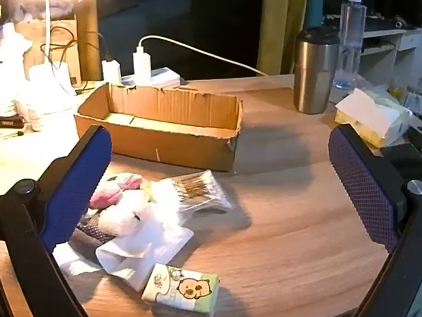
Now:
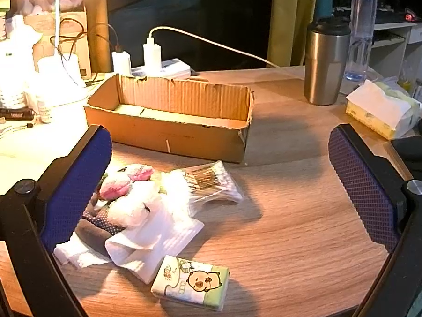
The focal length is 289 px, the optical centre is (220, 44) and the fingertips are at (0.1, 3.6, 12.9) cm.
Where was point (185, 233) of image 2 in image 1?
[175, 241]
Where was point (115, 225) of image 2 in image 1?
[105, 234]
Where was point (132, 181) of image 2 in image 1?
[122, 190]
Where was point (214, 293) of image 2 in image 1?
[204, 300]
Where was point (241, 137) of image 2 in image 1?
[230, 146]
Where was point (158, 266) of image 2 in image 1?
[148, 274]
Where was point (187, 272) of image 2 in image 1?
[177, 280]
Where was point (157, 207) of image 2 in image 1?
[147, 216]
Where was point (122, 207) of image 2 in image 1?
[112, 216]
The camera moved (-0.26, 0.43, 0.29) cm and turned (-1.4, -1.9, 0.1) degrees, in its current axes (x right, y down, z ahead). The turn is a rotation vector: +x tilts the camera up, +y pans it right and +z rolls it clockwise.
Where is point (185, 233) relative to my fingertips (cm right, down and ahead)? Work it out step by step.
In image 1: (175, 241)
Lens distortion: too large to triangulate
Depth ≈ 26.4 cm
Right of the camera ≈ -3.7 cm
Down from the camera ≈ 20.5 cm
From the fingertips = (right, down, depth) - fingertips = (-3.7, 20.5, 26.4) - (0.1, 3.6, 12.9) = (-3.8, 16.9, 13.5) cm
Is that point where the fingertips would close? no
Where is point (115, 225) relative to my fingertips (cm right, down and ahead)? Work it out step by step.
In image 1: (105, 234)
Lens distortion: too large to triangulate
Depth ≈ 25.5 cm
Right of the camera ≈ -11.4 cm
Down from the camera ≈ 19.7 cm
From the fingertips = (right, down, depth) - fingertips = (-11.4, 19.7, 25.5) - (0.1, 3.6, 12.9) = (-11.5, 16.1, 12.6) cm
Is that point where the fingertips would close? no
